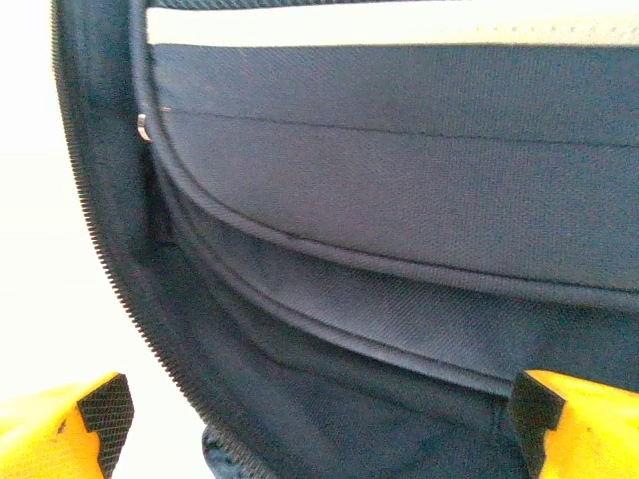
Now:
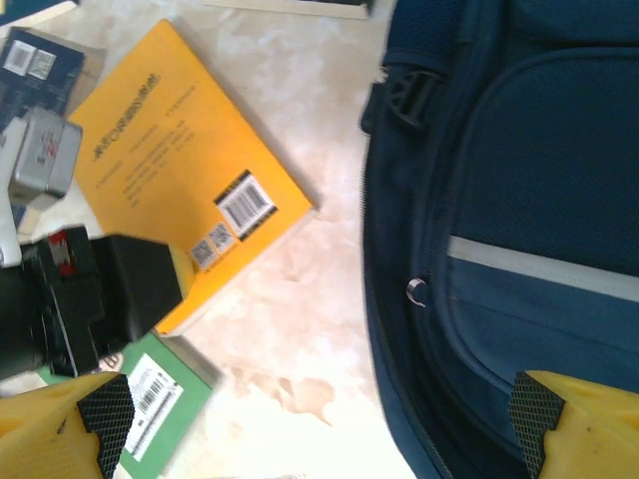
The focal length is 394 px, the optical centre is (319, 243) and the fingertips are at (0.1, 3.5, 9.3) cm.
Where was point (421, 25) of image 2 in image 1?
out of view
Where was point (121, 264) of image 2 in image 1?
out of view
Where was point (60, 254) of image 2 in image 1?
out of view
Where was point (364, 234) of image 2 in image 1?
[59, 48]
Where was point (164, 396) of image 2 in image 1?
out of view
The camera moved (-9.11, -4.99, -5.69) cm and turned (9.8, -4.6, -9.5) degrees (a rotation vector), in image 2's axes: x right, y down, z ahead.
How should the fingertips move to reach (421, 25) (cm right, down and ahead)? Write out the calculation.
In image 1: out of view, so can't triangulate
Depth ≈ 22.4 cm
Right of the camera ≈ 5.9 cm
Down from the camera ≈ -12.6 cm
From the fingertips = (right, down, depth) − fingertips = (5.9, -12.6, 22.4) − (0.1, 3.5, 9.3) = (5.8, -16.1, 13.1) cm
Between the fingers? no
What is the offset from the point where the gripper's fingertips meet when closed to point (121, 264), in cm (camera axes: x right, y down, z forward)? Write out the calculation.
In image 1: out of view, so can't triangulate
Depth ≈ 20.6 cm
Right of the camera = (x − centre x) × depth ÷ focal length = (121 − 319) × 20.6 ÷ 394 = -10.4 cm
Down from the camera = (y − centre y) × depth ÷ focal length = (264 − 243) × 20.6 ÷ 394 = 1.1 cm
From the fingertips = (right, down, depth) − fingertips = (-10.4, 1.1, 20.6) − (0.1, 3.5, 9.3) = (-10.5, -2.4, 11.3) cm
Between the fingers? no
